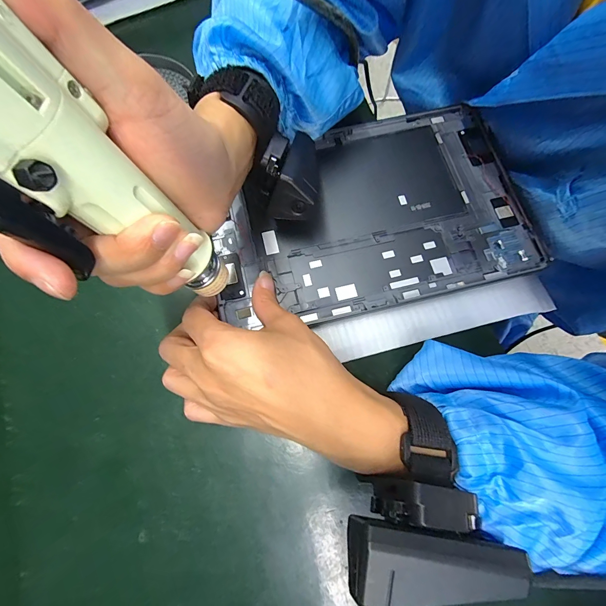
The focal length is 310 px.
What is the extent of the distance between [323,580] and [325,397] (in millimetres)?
126

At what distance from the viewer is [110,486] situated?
0.207m

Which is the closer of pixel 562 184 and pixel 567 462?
pixel 567 462

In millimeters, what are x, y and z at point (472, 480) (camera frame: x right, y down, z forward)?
(80, 84, 148)

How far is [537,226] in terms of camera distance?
0.248 meters

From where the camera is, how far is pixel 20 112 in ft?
0.284

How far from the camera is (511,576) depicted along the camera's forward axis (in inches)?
4.88

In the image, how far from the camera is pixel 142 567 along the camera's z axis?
19.6 cm

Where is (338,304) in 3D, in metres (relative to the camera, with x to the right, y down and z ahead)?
(0.027, 0.001, 0.239)

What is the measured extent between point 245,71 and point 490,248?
0.218m

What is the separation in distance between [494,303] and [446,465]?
142 millimetres

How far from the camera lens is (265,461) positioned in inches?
8.31

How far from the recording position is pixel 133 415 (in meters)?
0.221

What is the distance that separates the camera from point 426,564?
12.3 cm

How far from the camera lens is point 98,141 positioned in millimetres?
109

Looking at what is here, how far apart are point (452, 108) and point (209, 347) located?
299 mm

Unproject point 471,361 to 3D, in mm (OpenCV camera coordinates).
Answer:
(99, 34, 184)

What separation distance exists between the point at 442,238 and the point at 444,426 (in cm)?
15.5

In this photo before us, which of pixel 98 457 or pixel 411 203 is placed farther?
pixel 411 203

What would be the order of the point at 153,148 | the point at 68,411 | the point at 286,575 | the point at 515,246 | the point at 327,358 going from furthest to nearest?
the point at 515,246, the point at 68,411, the point at 286,575, the point at 327,358, the point at 153,148

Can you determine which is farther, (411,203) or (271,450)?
(411,203)

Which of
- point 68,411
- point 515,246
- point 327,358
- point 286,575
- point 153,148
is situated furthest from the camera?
point 515,246

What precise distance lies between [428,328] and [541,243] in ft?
0.389
